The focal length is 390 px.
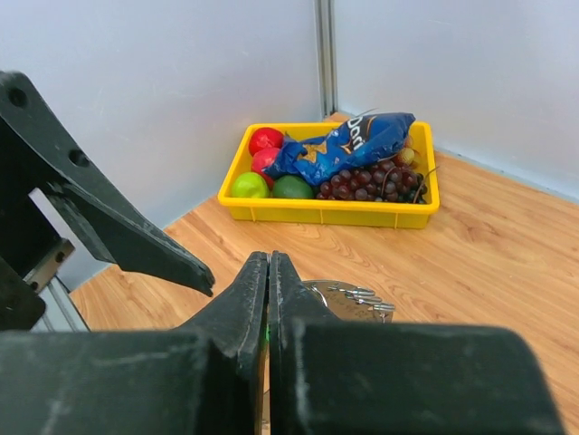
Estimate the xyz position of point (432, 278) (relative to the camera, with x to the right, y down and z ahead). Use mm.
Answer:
(214, 92, 596)

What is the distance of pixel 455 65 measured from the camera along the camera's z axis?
27.80 inches

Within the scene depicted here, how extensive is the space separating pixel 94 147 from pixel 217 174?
0.276m

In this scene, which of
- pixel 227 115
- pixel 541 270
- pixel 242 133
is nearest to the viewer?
pixel 541 270

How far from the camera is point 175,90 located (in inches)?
27.02

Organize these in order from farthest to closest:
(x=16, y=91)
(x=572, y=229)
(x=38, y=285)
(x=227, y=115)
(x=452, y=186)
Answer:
(x=227, y=115)
(x=452, y=186)
(x=572, y=229)
(x=38, y=285)
(x=16, y=91)

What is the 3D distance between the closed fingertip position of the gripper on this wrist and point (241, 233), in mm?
563

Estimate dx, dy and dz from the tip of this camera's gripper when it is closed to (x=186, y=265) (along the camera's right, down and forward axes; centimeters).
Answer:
(-3.1, 0.4, 2.2)

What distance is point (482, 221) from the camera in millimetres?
663

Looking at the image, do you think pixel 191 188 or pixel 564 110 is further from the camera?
pixel 191 188

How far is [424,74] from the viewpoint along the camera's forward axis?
2.485 ft

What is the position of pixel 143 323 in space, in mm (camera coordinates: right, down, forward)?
(-229, 166, 593)

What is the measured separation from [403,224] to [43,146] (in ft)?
1.913

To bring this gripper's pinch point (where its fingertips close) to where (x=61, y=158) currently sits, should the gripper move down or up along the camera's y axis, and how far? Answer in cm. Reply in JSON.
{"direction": "up", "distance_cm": 4.2}

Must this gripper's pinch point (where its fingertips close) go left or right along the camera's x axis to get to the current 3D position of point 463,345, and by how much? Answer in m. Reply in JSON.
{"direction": "right", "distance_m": 0.029}

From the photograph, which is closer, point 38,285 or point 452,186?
point 38,285

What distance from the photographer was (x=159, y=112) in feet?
2.241

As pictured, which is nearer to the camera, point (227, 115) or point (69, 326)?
point (69, 326)

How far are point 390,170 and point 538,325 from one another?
0.965 ft

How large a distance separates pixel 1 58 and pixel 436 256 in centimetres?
68.3

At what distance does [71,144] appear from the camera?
160mm

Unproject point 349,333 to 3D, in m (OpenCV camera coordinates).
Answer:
(0.005, 0.010, 0.034)

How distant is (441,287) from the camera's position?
0.582 metres

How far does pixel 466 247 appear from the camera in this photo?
24.75 inches

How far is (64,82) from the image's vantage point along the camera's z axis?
0.552 m

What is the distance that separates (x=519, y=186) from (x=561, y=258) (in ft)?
0.535

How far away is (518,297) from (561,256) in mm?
107
